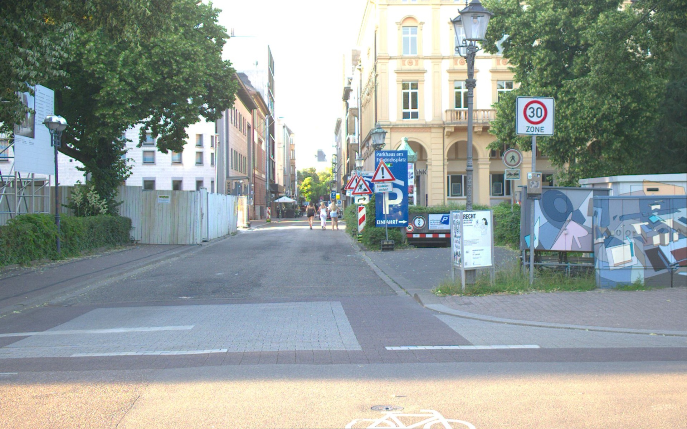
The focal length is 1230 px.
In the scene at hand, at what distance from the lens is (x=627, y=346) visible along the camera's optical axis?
38.5 ft

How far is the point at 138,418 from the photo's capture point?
311 inches

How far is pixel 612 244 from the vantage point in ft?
60.6

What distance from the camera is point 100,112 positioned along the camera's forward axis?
139 ft

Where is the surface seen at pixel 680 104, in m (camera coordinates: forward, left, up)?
(57.39, -15.87, 4.89)

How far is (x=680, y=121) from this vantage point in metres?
57.1

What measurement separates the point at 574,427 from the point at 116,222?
110ft

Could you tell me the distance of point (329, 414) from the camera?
7.88m

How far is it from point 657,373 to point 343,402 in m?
2.84

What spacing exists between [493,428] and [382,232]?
33.4 m

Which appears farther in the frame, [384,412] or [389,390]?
[389,390]

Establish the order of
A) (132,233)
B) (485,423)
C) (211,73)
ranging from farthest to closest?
(132,233) → (211,73) → (485,423)

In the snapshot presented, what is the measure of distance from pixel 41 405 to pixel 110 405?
46cm

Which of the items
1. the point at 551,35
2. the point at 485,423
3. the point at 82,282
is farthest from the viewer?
the point at 551,35

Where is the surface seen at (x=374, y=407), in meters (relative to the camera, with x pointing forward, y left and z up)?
(8.12, -0.22, -1.30)

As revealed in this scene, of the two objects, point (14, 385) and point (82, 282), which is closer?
point (14, 385)

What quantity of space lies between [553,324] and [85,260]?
18.0 meters

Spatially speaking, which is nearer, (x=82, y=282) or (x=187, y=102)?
(x=82, y=282)

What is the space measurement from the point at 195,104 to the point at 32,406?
32461 millimetres

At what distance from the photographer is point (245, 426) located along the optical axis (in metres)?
7.52

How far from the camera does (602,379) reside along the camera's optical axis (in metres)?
9.31

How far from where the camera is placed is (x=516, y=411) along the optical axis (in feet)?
26.5

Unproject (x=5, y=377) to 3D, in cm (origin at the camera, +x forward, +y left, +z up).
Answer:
(984, 269, -133)
